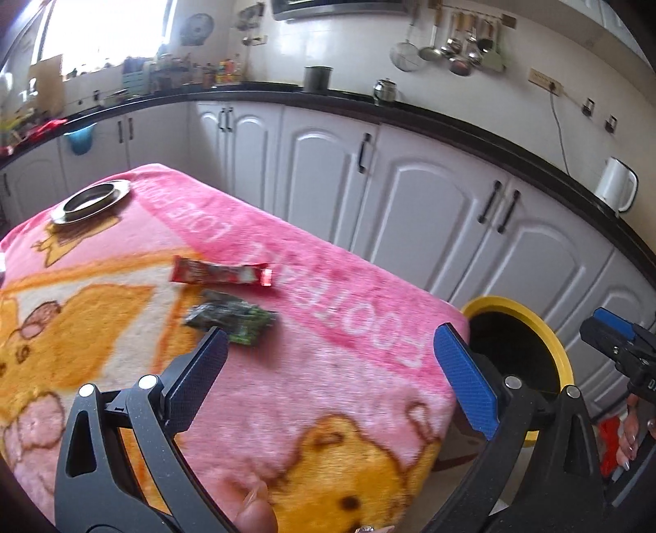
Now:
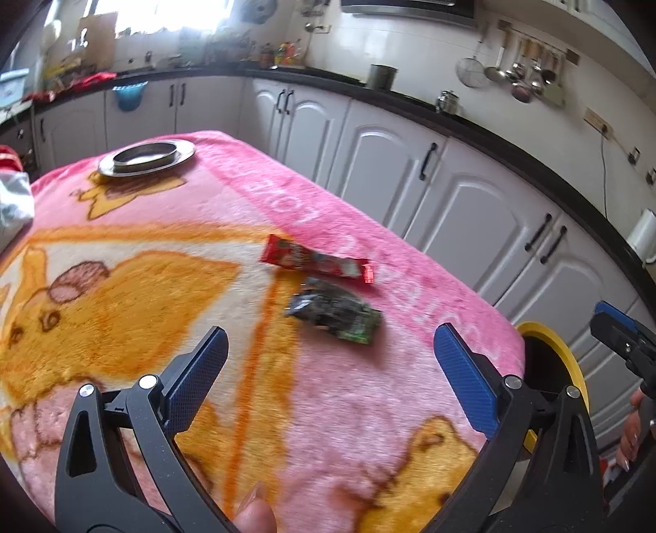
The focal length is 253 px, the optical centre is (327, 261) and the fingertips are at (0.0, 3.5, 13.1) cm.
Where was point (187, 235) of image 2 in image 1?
[116, 268]
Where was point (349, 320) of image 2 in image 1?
[233, 324]
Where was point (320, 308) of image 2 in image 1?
[207, 316]
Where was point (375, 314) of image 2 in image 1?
[265, 315]
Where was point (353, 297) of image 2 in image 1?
[241, 301]
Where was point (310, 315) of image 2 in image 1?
[200, 323]
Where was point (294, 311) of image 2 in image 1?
[188, 321]
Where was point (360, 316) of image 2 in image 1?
[242, 319]
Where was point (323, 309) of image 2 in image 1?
[210, 316]
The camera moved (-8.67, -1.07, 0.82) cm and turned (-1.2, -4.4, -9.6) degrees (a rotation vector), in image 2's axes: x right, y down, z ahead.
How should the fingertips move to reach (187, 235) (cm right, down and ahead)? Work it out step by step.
Match in image 1: (116, 268)
Lens distortion: too large to triangulate
Estimated depth ≈ 24.1 cm
Right of the camera ≈ -15.1 cm
Down from the camera ≈ -2.8 cm
From the fingertips = (right, down, depth) − fingertips = (-15.1, -2.8, 24.1) − (0.0, 3.5, 13.1) = (-15.1, -6.3, 11.0) cm
Between the fingers? no
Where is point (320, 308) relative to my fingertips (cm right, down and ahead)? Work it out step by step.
Match in image 1: (207, 316)
Lens distortion: too large to triangulate
Estimated depth ≈ 19.6 cm
Right of the camera = (x − centre x) × depth / focal length = (320 − 327) × 19.6 / 253 = -0.5 cm
Down from the camera = (y − centre y) × depth / focal length = (308 − 261) × 19.6 / 253 = 3.6 cm
From the fingertips = (right, down, depth) − fingertips = (-0.5, 3.6, 19.6) − (0.0, 3.5, 13.1) = (-0.5, 0.1, 6.5) cm
Between the fingers? no
